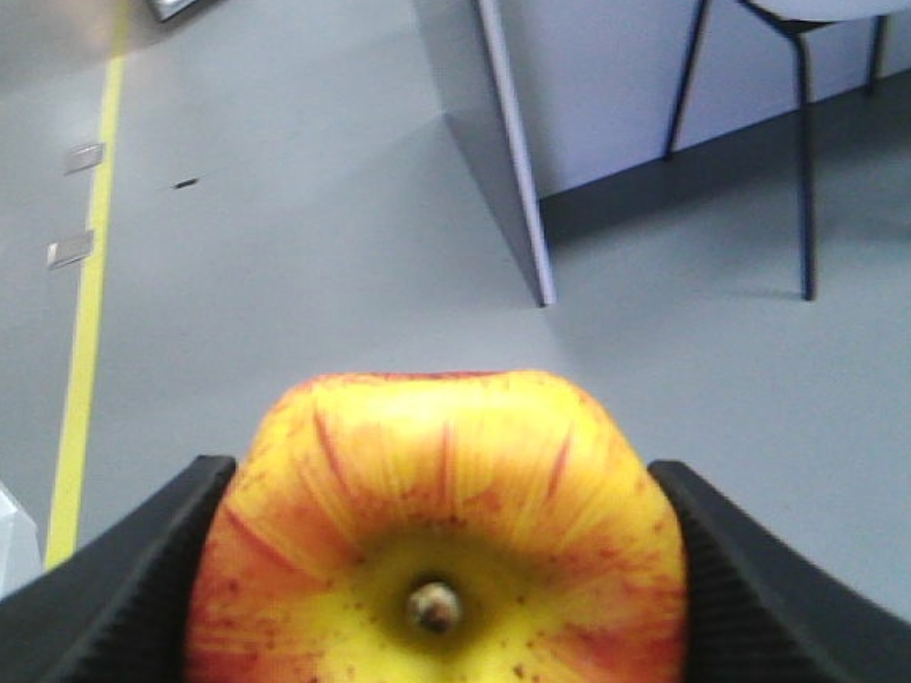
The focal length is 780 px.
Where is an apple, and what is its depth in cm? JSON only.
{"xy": [440, 549], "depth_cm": 9.8}
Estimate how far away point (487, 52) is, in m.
1.21
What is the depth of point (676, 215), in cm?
169.0
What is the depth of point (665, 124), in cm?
176.1
